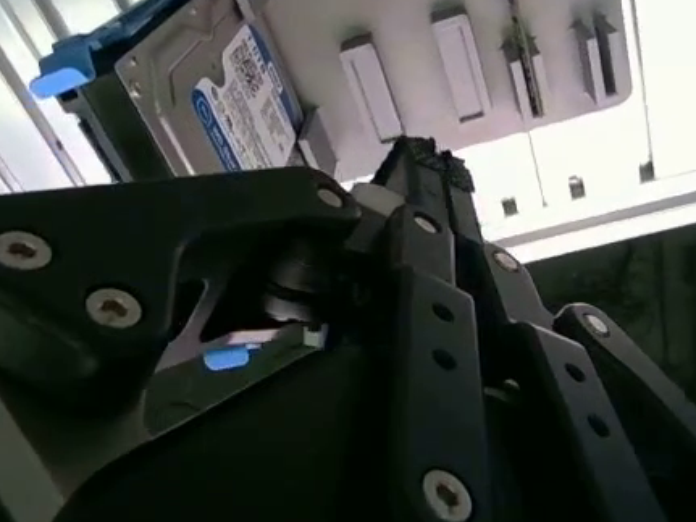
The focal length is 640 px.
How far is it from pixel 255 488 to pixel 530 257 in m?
0.35

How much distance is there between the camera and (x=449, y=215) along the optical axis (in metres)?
0.14

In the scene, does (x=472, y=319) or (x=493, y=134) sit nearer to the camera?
(x=472, y=319)

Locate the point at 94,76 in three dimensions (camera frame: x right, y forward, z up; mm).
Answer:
(-69, 175, 50)

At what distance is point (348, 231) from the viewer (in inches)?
4.35

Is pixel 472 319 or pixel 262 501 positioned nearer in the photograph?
pixel 262 501

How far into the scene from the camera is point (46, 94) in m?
0.18

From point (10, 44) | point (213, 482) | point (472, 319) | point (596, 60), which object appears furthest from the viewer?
point (10, 44)

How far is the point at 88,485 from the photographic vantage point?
6.2 cm

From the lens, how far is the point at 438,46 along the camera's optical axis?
31.0 cm

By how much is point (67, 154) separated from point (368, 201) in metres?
0.30

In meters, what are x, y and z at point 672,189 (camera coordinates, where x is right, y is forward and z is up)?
(0.188, 0.358, 0.041)

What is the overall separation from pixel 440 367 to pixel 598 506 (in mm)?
24

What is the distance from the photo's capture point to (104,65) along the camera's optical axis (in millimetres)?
180

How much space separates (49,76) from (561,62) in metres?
0.24

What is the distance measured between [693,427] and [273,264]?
2.83 inches

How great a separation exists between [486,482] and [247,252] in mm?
52

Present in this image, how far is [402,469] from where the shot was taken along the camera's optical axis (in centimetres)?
6.5

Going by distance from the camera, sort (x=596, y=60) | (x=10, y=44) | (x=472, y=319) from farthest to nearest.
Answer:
1. (x=10, y=44)
2. (x=596, y=60)
3. (x=472, y=319)

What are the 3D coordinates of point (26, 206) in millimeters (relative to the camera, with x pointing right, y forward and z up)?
(-38, 78, 7)

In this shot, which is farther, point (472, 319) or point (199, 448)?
point (472, 319)

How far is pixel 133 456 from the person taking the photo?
0.07 metres

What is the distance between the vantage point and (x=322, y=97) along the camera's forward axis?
1.090ft
